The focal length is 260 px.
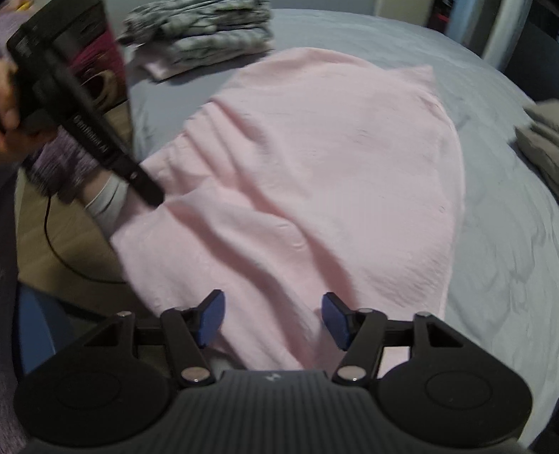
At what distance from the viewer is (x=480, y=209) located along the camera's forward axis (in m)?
0.29

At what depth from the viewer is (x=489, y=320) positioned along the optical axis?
0.20 metres

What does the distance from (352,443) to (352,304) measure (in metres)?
0.14

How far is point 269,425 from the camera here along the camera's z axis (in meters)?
0.04

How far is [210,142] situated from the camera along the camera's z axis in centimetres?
22.7

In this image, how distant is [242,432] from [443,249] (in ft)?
0.77

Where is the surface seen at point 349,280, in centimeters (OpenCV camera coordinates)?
(4.6, 3.5, 17.0)

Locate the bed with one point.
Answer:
(509, 243)

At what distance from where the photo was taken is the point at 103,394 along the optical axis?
0.04 m

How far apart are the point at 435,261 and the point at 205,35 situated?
17.82 inches

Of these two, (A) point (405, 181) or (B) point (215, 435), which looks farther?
(A) point (405, 181)

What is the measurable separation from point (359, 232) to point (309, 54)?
28.0 centimetres

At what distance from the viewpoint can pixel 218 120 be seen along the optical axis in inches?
9.65

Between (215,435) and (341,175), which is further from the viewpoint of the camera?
(341,175)

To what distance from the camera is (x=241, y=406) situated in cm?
4.5

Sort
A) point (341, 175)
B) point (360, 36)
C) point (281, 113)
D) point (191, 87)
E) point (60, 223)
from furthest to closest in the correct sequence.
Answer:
point (60, 223), point (360, 36), point (191, 87), point (281, 113), point (341, 175)

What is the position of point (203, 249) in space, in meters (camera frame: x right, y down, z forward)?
(-0.049, 0.014, 0.166)

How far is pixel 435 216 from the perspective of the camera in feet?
0.75
